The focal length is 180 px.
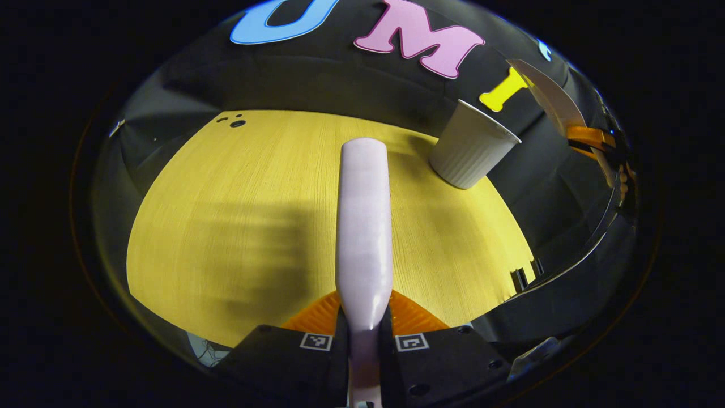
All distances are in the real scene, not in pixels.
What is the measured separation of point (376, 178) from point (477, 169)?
1.358 ft

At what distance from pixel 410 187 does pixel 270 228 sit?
0.306 metres

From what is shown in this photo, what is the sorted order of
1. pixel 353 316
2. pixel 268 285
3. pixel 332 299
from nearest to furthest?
1. pixel 353 316
2. pixel 332 299
3. pixel 268 285

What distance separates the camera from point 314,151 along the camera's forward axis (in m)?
0.387

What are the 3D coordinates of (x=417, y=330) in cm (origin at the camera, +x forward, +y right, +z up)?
(7.7, 3.1, -7.9)

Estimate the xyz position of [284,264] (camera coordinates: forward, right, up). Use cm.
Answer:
(21.7, -10.4, -8.8)

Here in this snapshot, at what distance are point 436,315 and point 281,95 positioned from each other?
736mm

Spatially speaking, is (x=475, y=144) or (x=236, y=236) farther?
(x=475, y=144)

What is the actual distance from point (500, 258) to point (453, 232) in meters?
0.183

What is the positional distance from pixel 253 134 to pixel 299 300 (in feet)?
1.453

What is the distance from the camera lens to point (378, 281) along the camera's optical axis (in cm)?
10.1

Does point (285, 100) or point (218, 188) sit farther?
point (285, 100)

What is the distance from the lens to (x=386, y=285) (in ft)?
0.335

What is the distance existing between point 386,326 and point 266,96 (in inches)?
26.25

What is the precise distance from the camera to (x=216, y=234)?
0.669ft

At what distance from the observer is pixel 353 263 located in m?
0.105

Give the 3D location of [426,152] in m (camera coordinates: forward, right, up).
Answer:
(0.555, 0.217, 0.208)

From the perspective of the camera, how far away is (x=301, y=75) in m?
0.364

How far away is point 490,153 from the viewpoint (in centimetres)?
35.1

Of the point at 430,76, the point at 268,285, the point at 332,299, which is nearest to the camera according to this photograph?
the point at 332,299

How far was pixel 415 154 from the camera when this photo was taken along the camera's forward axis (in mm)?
514

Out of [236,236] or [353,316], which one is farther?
[236,236]

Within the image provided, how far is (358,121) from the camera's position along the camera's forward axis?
21.90 inches
